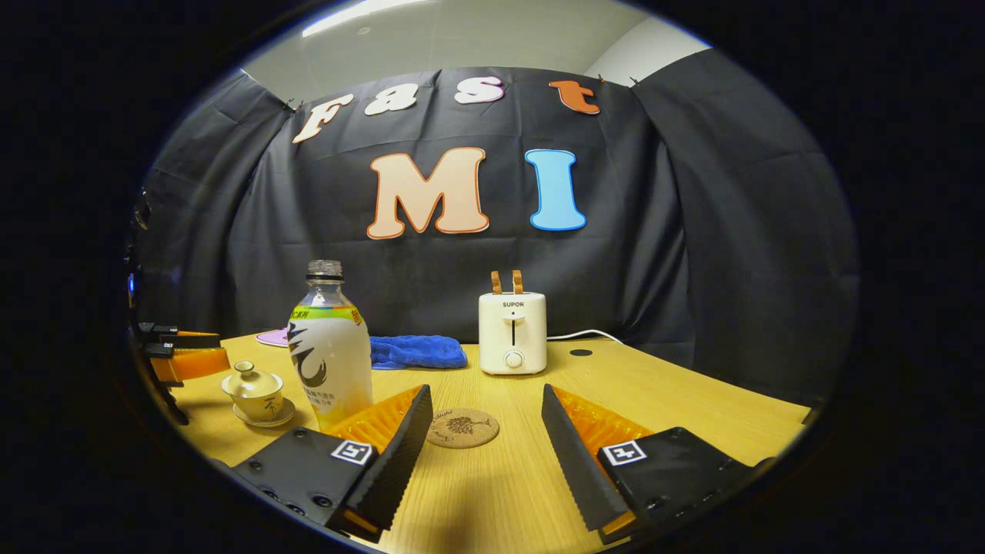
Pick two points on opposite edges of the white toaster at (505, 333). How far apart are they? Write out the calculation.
Physical size ≈ 13.1 cm
Opposite edges: (479, 333), (545, 333)
Apparent size = 545 − 479 = 66 px
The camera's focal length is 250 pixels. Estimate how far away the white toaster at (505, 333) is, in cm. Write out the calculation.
Distance from the camera = focal length × physical size ÷ apparent size = 250 × 13.1 ÷ 66 = 49.6 cm
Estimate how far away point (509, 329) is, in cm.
46.9
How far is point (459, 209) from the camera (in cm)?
74.6
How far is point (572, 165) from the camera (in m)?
0.749
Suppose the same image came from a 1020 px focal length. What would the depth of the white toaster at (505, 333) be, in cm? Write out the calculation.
Distance from the camera = focal length × physical size ÷ apparent size = 1020 × 13.1 ÷ 66 = 202.5 cm
